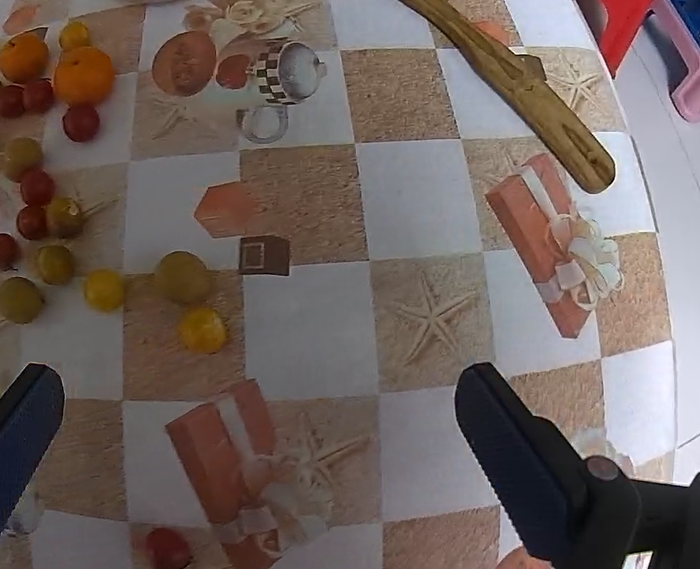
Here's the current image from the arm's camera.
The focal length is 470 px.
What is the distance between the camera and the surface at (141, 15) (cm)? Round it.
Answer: approx. 26 cm
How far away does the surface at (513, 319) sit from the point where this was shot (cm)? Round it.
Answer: approx. 24 cm
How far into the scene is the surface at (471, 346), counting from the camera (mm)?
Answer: approx. 234 mm
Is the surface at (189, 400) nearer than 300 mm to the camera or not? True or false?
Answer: true
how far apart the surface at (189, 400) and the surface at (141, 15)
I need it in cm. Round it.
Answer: approx. 25 cm
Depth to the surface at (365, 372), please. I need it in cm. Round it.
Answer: approx. 23 cm
